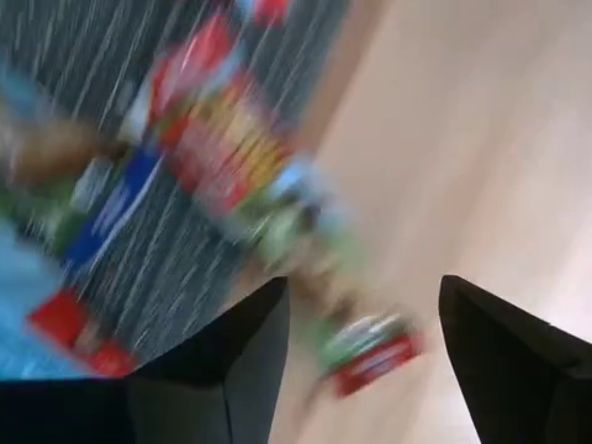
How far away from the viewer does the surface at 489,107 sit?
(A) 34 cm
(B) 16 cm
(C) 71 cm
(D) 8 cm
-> (B)
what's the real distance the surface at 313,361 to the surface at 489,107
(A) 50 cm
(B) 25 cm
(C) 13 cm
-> (C)
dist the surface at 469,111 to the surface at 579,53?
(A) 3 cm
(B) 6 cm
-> (B)
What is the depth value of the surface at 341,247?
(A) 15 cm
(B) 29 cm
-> (A)
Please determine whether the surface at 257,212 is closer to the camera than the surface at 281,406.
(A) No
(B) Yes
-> (B)
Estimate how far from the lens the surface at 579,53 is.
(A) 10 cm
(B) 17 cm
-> (B)
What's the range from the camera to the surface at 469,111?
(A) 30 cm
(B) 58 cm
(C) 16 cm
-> (C)
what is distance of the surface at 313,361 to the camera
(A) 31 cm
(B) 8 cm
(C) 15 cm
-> (C)
